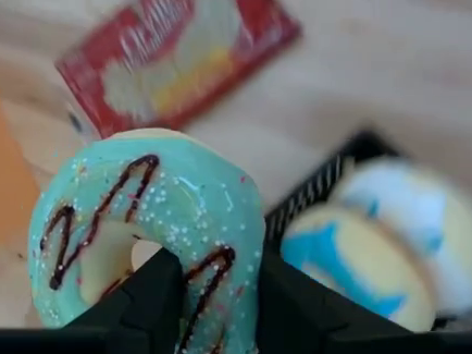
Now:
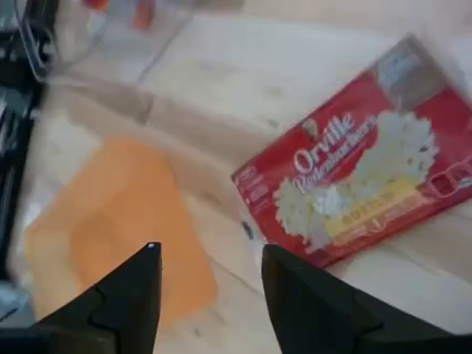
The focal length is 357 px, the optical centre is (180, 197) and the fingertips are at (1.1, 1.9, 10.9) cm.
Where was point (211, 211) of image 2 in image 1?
[32, 113]
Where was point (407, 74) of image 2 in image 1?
out of view
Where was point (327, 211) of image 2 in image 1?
[155, 86]
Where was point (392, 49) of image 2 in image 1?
out of view
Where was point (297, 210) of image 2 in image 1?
[126, 89]
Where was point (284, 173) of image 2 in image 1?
[112, 55]
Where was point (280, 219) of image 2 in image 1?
[109, 100]
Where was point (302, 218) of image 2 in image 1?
[131, 95]
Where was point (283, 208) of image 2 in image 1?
[112, 89]
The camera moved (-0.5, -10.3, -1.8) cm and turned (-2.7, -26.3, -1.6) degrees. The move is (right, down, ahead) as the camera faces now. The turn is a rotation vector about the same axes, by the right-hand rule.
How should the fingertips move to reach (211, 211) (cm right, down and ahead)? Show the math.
Same point in image 1: (32, 113)
Lens distortion: small
With the camera's turn undone = (32, 113) rotated by (2.7, 26.3, 1.6) degrees = (205, 100)
Parallax in y = 100 - 211 = -111 px
Pixels from centre = 100 - 197 = -97 px
Depth = (focal length * move down - pixels from centre * move ahead) / parallax = (357 * (-10.3) - (-97) * (-1.8)) / (-111) = (-3677.1 - 174.6) / (-111) = -3851.7 / (-111) = 34.7 cm
Right of the camera = (x - centre x) * depth / focal length = (211 - 180) * 34.7 / 357 = 3.0 cm
Down from the camera = (y - centre y) * depth / focal length = (211 - 197) * 34.7 / 357 = 1.4 cm
Offset = (right, down, depth) - fingertips = (3.0, 1.4, 34.7) - (1.1, 1.9, 10.9) = (1.9, -0.5, 23.8) cm
If I closed now, would that point be between the fingertips? no
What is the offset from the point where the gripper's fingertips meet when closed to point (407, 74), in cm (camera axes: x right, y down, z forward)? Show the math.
Same point in image 1: out of view, so can't triangulate
Estimated depth: about 22.5 cm
Right of the camera = (x - centre x) * depth / focal length = (407 - 180) * 22.5 / 357 = 14.3 cm
Down from the camera = (y - centre y) * depth / focal length = (74 - 197) * 22.5 / 357 = -7.8 cm
Offset = (right, down, depth) - fingertips = (14.3, -7.8, 22.5) - (1.1, 1.9, 10.9) = (13.2, -9.7, 11.6) cm
If I closed now, would that point be between the fingertips? no
